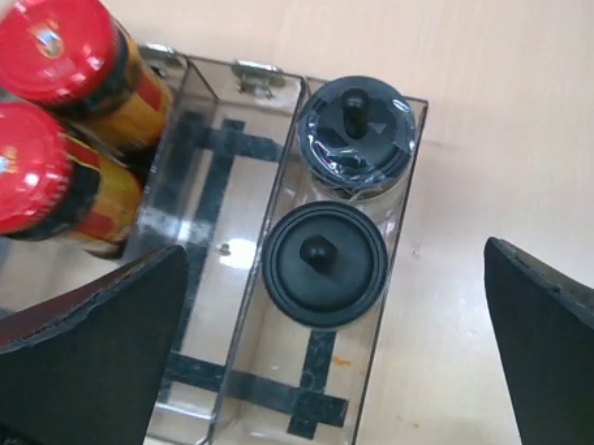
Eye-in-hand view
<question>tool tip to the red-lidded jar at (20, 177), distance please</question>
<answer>17.7 cm.</answer>
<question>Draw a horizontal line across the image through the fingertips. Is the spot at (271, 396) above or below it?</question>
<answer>Below.</answer>
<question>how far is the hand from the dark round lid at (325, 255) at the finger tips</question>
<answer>6.9 cm.</answer>
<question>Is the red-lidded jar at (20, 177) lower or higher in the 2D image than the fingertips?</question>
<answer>Higher.</answer>
